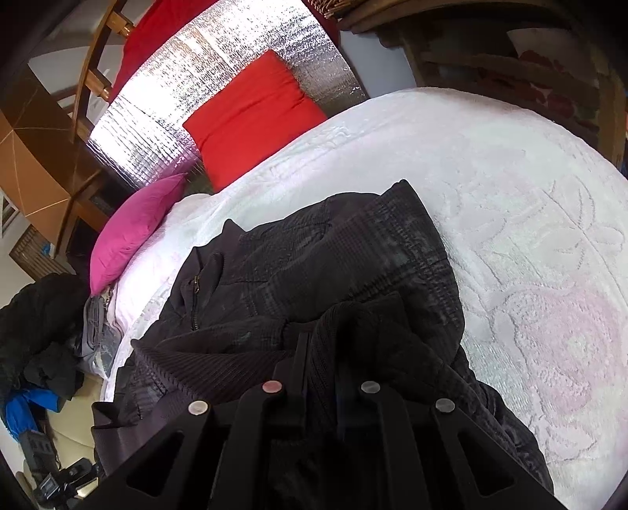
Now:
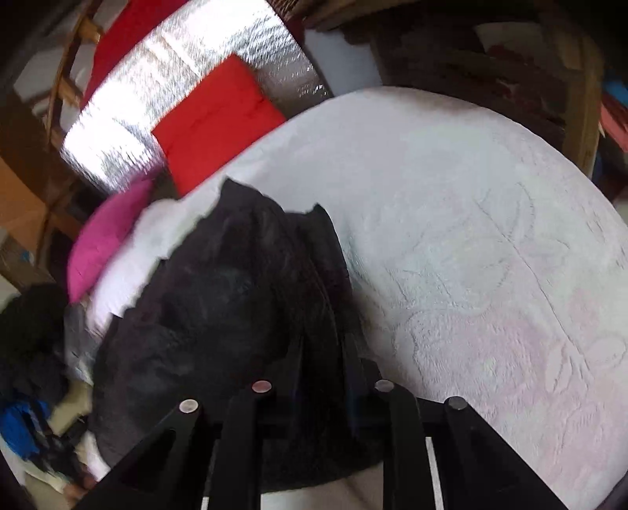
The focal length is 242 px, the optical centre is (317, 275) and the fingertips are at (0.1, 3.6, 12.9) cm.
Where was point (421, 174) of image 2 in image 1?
[490, 166]
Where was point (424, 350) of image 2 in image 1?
[524, 331]
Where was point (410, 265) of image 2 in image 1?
[498, 249]
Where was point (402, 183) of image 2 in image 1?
[473, 173]
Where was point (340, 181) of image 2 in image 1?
[410, 169]
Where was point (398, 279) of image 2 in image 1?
[489, 262]
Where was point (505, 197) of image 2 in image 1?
[568, 189]
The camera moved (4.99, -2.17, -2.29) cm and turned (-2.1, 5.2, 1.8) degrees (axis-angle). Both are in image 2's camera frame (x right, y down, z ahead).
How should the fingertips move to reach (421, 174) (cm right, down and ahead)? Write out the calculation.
Same point in image 1: (490, 166)
Lens distortion: too large to triangulate
Depth by eye ≈ 21.4 cm
Right of the camera ≈ 10.6 cm
Down from the camera ≈ -10.3 cm
Offset = (right, down, depth) - fingertips = (10.6, -10.3, 21.4) - (0.1, 3.6, 12.9) = (10.5, -13.9, 8.5) cm
Would the fingertips close on that exact spot? no
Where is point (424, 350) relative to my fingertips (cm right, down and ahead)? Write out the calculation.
Same point in image 1: (524, 331)
Lens distortion: too large to triangulate
Depth by eye ≈ 13.8 cm
Right of the camera ≈ 6.8 cm
Down from the camera ≈ 4.8 cm
Offset = (right, down, depth) - fingertips = (6.8, 4.8, 13.8) - (0.1, 3.6, 12.9) = (6.7, 1.2, 0.9) cm
Would the fingertips close on that exact spot? no
